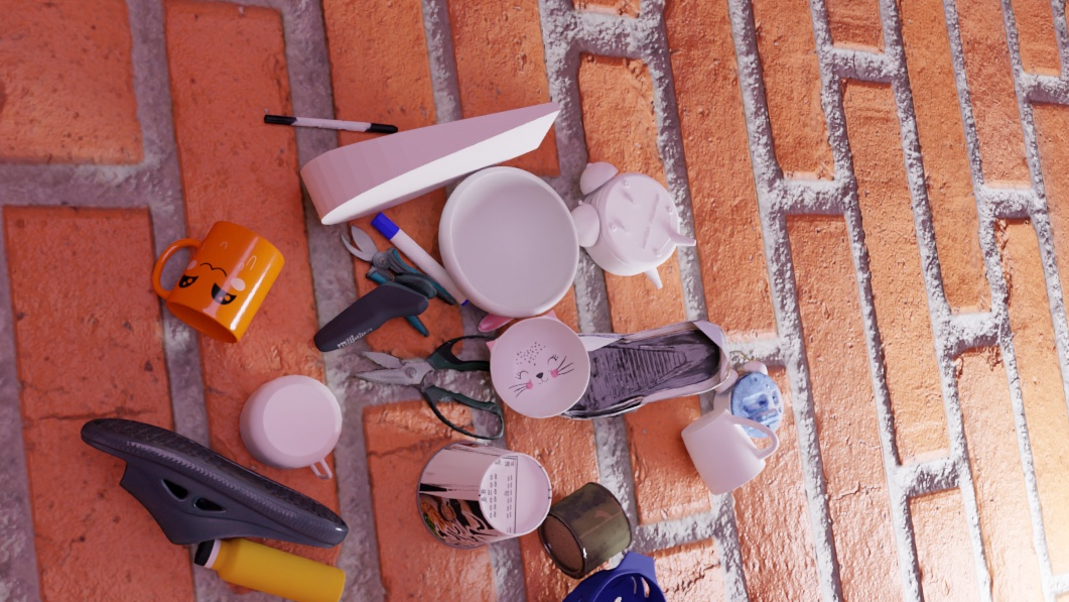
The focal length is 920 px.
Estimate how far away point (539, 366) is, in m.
1.049
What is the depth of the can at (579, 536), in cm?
107.8
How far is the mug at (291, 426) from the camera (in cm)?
94.0
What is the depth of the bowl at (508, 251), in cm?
108.6
